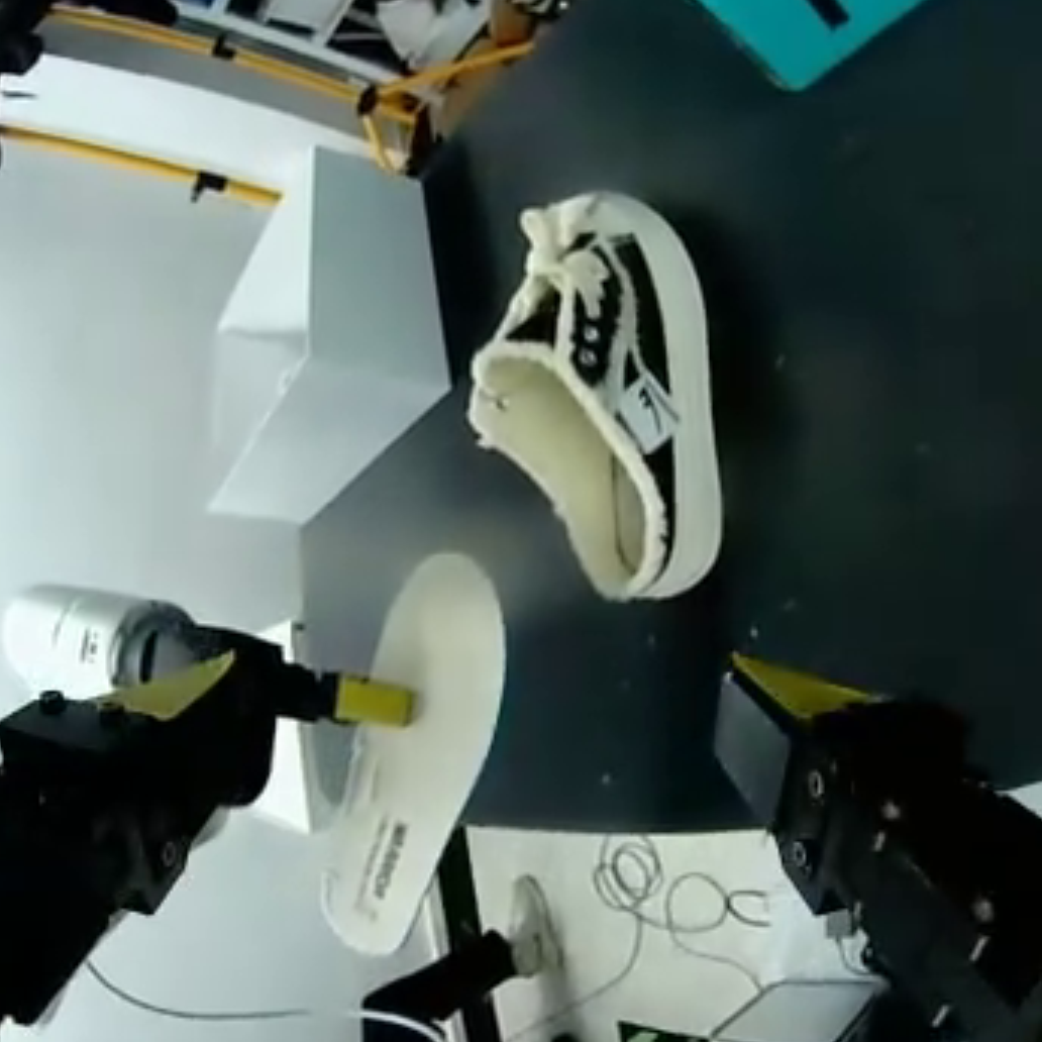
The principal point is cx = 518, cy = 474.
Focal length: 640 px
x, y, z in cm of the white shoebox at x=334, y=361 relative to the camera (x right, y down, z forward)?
[-12.7, -7.0, 51.7]
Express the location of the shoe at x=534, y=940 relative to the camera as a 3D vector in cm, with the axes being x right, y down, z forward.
[12.2, 130.7, 132.0]
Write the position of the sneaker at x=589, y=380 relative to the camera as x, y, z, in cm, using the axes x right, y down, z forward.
[4.9, -3.3, 30.9]
